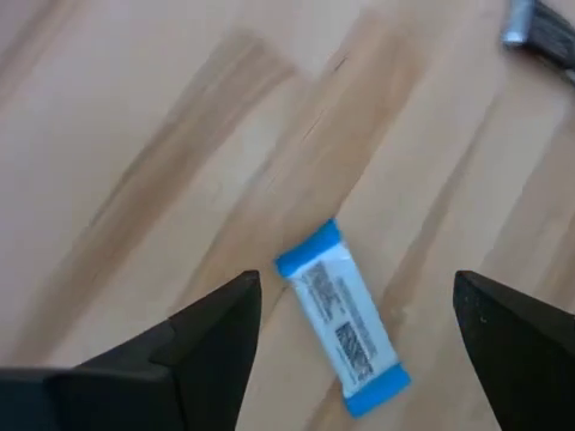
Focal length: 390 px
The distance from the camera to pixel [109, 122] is 6.3 in.
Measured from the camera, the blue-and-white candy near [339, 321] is 7.1 in away.
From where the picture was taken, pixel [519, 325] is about 2.8 in away.
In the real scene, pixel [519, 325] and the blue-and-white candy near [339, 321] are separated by 4.5 in, point to point.
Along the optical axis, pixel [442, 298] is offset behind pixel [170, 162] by 1.5 in.
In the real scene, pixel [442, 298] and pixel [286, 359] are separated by 3.6 in, point to point.
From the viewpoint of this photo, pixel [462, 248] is 8.1 in away.
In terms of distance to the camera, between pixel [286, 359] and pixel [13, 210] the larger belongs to pixel [286, 359].
